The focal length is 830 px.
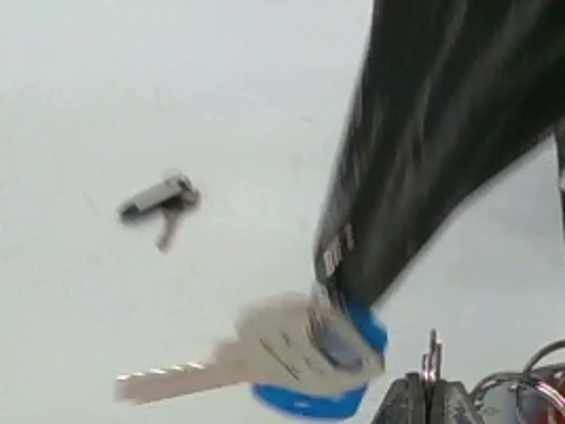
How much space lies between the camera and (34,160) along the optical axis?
0.617 metres

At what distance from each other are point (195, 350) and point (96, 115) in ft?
0.780

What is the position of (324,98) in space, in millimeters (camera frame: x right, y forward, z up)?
(33, 622, 82)

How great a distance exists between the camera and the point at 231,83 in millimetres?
649

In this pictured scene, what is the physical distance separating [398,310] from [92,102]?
1.000 ft

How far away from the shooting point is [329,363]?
0.524 feet

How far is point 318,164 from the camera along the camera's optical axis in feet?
1.879

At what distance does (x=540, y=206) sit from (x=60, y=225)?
1.013ft

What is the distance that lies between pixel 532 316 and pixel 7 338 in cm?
30.2

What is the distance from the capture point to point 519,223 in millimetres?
512

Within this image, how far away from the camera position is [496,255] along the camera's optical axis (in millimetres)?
496

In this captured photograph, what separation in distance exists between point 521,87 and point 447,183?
23 mm

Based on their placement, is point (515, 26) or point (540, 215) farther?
point (540, 215)

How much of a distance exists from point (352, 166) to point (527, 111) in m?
0.040

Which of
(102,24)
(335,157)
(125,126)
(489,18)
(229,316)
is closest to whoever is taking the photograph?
(489,18)

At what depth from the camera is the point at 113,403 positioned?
0.459m

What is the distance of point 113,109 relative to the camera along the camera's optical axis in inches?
25.41

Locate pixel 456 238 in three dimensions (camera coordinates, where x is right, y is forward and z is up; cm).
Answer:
(10.8, 50.8, -1.6)

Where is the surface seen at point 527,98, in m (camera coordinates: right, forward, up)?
(0.046, 0.152, 0.021)

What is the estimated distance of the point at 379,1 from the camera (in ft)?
0.437

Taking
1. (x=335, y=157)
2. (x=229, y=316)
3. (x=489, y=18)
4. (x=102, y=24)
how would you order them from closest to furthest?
(x=489, y=18)
(x=229, y=316)
(x=335, y=157)
(x=102, y=24)

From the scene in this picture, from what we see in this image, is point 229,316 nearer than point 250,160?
Yes

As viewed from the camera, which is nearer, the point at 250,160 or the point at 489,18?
the point at 489,18
